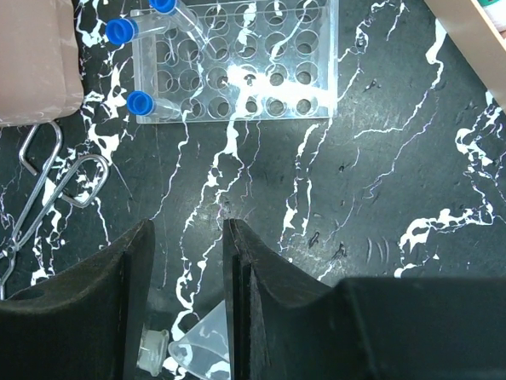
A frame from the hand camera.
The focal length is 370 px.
In top-left-origin pixel coordinates, would checking whether the y of the funnel near column 200, row 351 exceeds the y of the blue-capped test tube near column 130, row 29 return true? -> Yes
If an ultrasonic sensor beside the lens pinged both, which echo would return first: the blue-capped test tube near column 130, row 29 or the funnel near column 200, row 351? -> The blue-capped test tube
